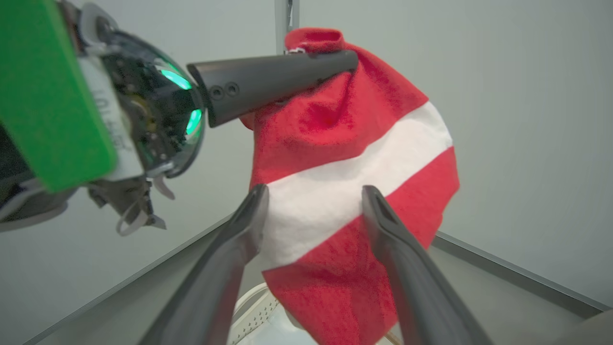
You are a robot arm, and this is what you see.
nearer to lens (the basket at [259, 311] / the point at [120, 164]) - The point at [120, 164].
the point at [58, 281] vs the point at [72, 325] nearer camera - The point at [58, 281].
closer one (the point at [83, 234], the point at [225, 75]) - The point at [225, 75].
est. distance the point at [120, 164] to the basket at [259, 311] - 46cm.
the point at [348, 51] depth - 13cm.
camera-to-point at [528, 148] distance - 46cm.
